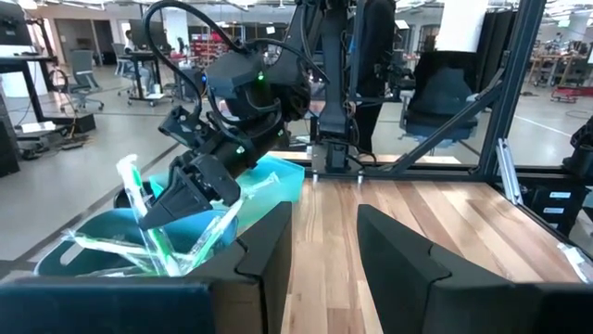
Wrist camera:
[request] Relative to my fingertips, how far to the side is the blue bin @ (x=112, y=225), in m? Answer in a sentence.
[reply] The left-right offset of the blue bin @ (x=112, y=225) with respect to the end effector is 0.277 metres to the left.
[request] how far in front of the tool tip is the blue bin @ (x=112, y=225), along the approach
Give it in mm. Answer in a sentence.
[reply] Ignoring sideways offset, the blue bin @ (x=112, y=225) is ahead of the fingertips along the approach axis by 276 millimetres.
